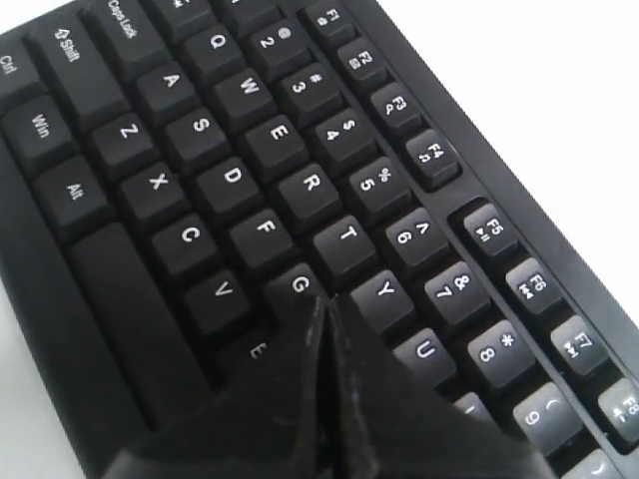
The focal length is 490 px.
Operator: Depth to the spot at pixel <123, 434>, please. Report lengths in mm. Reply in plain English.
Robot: The spot at pixel <123, 434> is at a depth of 127 mm.
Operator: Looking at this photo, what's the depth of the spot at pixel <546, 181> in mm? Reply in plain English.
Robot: Relative to the camera, the spot at pixel <546, 181> sits at a depth of 175 mm.
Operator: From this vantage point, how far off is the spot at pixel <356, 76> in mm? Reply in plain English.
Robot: Measured from the camera, the spot at pixel <356, 76> is 155 mm away.
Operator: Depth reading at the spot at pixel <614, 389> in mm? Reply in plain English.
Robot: The spot at pixel <614, 389> is at a depth of 129 mm.
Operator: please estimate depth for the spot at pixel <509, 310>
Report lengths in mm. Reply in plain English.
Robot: The camera's distance to the spot at pixel <509, 310> comes out to 138 mm.
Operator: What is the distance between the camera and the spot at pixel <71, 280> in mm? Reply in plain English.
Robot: In camera coordinates, the spot at pixel <71, 280> has a depth of 138 mm.
